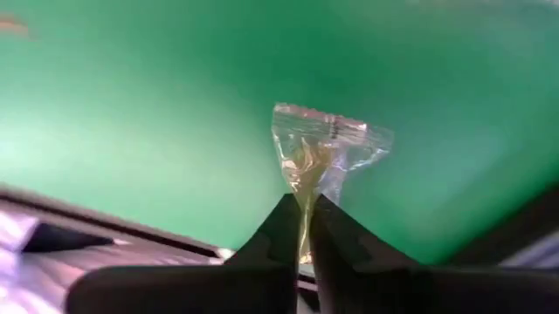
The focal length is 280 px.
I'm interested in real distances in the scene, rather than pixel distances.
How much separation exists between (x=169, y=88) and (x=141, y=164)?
0.037 meters

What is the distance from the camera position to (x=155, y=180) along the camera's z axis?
11.7 cm

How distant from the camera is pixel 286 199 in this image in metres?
0.092

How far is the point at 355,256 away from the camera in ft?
0.201

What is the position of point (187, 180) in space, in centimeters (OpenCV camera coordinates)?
(-3.8, 1.0, 11.7)

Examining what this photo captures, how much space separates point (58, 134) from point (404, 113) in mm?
124

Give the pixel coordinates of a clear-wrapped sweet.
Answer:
(325, 153)

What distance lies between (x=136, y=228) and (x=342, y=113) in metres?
0.110

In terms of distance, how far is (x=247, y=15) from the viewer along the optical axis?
3.10 inches

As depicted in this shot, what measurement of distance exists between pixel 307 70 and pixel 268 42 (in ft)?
0.049

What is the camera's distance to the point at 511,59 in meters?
0.086

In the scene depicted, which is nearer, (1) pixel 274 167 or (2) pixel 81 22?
(2) pixel 81 22

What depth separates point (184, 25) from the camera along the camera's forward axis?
0.262ft

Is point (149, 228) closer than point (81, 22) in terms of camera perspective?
No

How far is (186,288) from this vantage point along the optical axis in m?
0.034

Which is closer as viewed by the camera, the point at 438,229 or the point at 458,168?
the point at 458,168

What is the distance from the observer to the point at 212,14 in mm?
78

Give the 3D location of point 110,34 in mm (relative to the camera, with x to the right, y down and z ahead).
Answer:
(-48, -35, 81)
